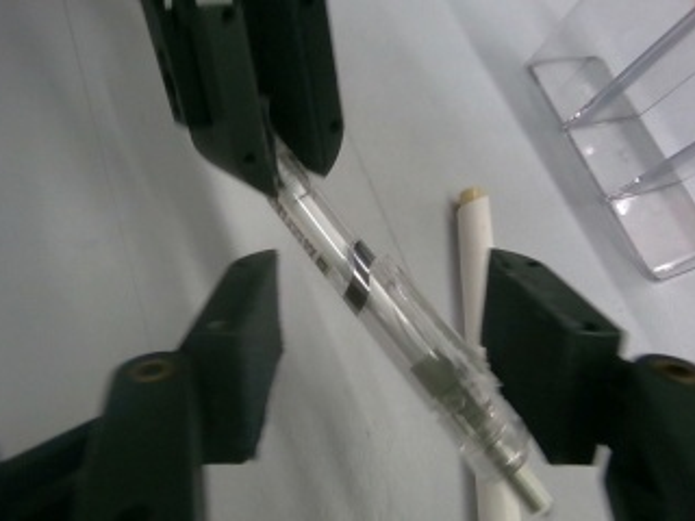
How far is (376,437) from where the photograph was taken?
0.151m

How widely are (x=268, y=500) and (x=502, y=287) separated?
93 millimetres

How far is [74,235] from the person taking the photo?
14.6 cm

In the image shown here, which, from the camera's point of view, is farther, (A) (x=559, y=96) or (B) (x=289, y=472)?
(A) (x=559, y=96)

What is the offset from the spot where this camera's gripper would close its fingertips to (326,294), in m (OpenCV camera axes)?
(-0.014, 0.005, 0.051)

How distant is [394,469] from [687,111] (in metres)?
0.171

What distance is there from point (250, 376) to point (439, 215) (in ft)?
0.444

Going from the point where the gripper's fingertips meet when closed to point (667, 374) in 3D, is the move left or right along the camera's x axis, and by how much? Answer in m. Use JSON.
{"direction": "right", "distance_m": 0.037}

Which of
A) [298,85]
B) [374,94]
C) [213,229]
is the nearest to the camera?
[298,85]

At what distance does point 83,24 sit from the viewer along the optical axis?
0.175 metres

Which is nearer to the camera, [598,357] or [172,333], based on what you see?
[598,357]

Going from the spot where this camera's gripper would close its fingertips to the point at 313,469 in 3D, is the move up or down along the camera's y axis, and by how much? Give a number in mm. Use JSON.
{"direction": "down", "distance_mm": 57}

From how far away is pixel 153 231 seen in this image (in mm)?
154

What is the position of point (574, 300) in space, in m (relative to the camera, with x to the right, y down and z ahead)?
(0.038, 0.007, 0.079)

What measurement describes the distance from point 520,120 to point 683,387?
7.44 inches

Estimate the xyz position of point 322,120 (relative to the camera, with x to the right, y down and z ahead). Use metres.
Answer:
(-0.006, -0.031, 0.104)

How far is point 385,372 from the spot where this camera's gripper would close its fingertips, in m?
0.057

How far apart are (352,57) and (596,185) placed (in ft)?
0.424

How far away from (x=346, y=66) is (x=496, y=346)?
155mm

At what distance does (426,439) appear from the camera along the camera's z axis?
6.10 inches

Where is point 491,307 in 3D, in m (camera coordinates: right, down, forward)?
(0.029, 0.009, 0.096)

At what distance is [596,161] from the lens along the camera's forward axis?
0.754 feet

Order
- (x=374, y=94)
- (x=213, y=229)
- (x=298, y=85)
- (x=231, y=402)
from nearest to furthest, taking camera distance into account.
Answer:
(x=231, y=402)
(x=298, y=85)
(x=213, y=229)
(x=374, y=94)

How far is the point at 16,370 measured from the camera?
0.128m

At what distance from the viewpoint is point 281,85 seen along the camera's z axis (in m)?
0.105

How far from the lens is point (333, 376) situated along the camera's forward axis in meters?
0.154

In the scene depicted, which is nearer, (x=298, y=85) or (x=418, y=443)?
(x=298, y=85)
